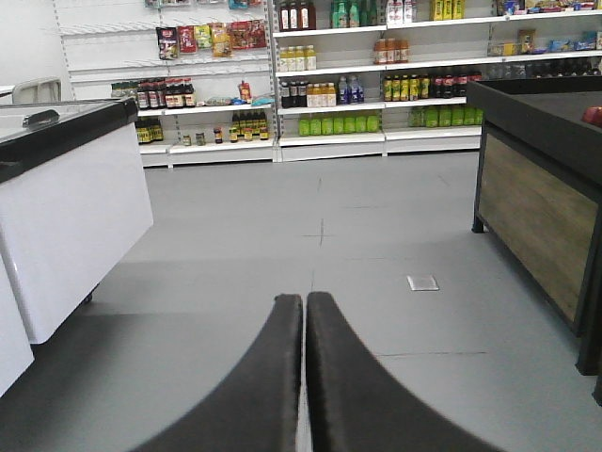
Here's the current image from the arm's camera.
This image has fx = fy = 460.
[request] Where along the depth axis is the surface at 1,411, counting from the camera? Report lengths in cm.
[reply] 143.6cm.
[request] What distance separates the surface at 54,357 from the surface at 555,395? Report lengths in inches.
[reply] 64.8in.
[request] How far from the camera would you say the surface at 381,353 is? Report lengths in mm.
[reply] 1568mm.
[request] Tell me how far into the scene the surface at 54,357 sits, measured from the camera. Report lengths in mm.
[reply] 1671mm.
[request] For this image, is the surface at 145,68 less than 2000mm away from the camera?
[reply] No.
